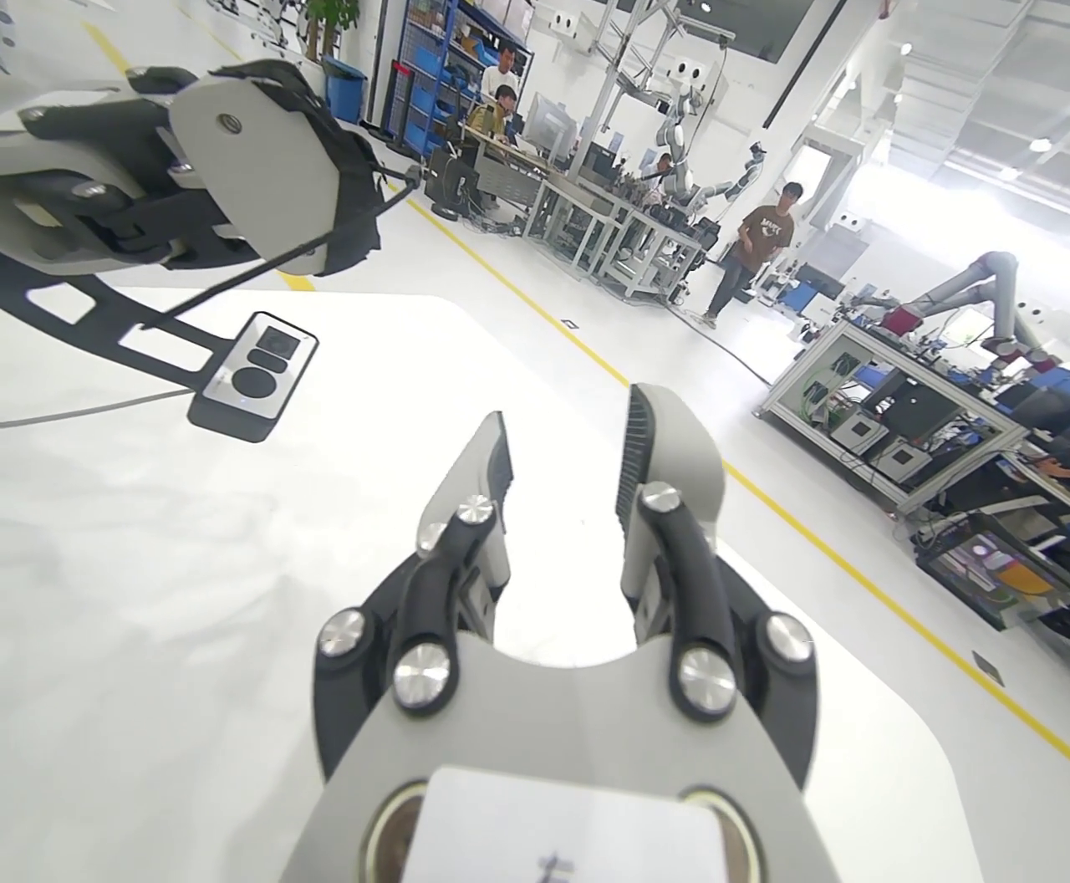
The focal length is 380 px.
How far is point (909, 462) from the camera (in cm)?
258.9
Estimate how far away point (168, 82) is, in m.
0.131
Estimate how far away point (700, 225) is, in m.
4.115
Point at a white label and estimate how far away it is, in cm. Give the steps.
Pixel: (485, 826)
Endpoints: (418, 824), (718, 824)
Size in the image = 718 − 418 = 300 px
Physical size ≈ 3.6 cm
Depth = focal length × physical size ÷ size in the image = 380 × 3.6 ÷ 300 = 4.6 cm
